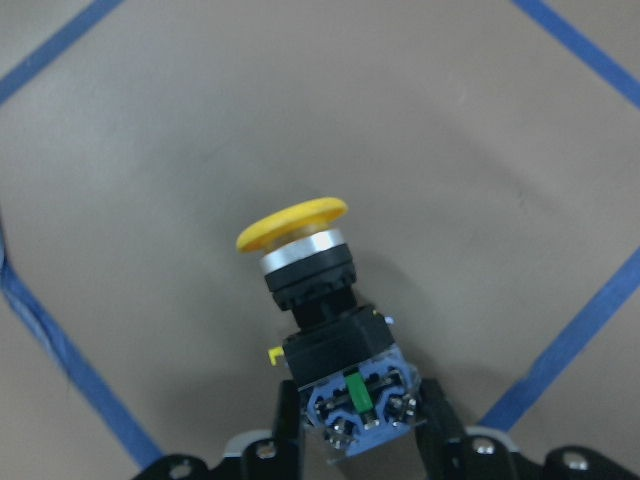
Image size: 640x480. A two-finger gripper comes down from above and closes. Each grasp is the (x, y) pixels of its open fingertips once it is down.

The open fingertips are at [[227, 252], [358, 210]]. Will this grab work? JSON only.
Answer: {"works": true}

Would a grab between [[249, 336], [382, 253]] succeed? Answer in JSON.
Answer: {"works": true}

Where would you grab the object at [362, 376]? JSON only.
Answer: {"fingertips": [[259, 358], [400, 294]]}

